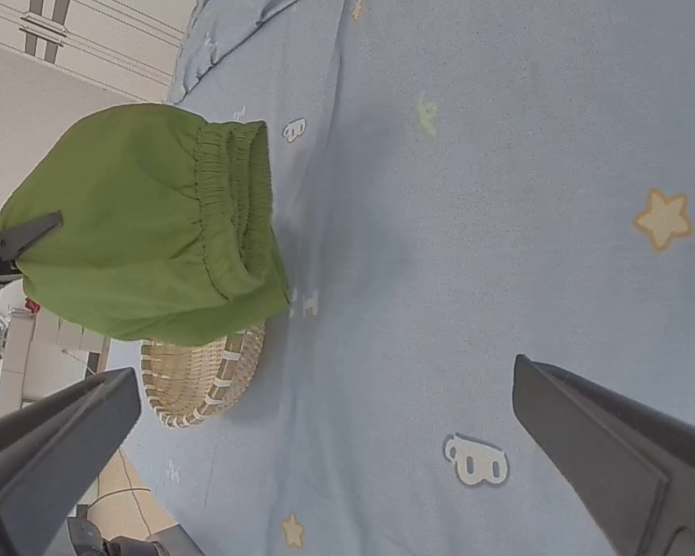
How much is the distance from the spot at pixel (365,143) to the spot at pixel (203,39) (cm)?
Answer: 69.4 cm
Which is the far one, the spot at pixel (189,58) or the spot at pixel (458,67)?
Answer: the spot at pixel (189,58)
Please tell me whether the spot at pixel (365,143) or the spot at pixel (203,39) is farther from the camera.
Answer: the spot at pixel (203,39)
